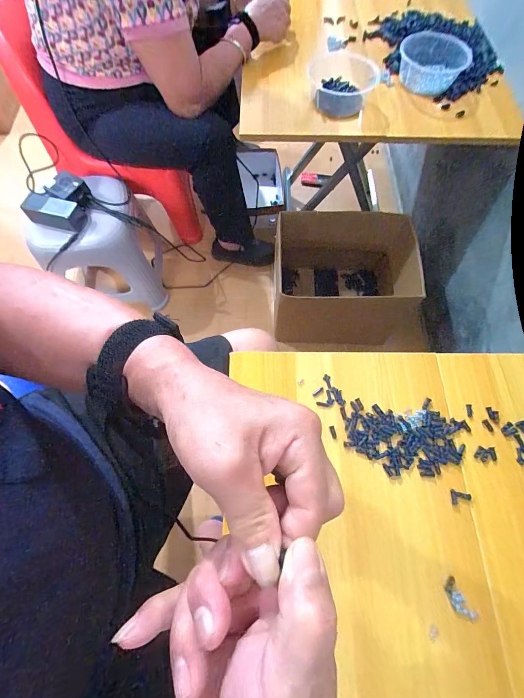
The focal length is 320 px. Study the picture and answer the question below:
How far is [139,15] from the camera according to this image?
2.043 ft

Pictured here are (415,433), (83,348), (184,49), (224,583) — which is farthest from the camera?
(184,49)

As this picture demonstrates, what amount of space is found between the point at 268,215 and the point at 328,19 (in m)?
0.509

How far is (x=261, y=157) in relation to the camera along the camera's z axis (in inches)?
50.37

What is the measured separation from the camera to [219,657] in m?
0.157

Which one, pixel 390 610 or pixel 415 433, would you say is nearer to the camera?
pixel 390 610

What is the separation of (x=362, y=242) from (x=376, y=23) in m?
0.547

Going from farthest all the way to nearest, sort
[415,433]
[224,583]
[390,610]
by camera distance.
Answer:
[415,433] > [390,610] > [224,583]

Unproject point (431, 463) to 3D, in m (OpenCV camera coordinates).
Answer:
(0.211, 0.143, 0.394)

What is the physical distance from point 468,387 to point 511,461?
10.0 centimetres

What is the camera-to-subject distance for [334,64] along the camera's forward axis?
2.207ft

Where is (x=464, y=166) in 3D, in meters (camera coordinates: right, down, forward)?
(0.654, -0.589, 1.019)

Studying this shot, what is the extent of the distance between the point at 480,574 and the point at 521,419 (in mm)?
196

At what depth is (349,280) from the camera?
1.105 meters

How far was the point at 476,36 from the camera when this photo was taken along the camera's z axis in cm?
77.3

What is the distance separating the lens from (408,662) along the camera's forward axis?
1.070 ft

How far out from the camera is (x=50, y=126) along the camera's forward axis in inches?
34.19

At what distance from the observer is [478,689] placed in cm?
31.3

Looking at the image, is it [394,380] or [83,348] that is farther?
[394,380]

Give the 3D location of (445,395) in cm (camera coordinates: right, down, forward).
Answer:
(24.9, 6.3, 42.9)

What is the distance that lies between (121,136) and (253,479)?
1.030 meters

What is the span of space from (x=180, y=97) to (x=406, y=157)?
81.4 centimetres
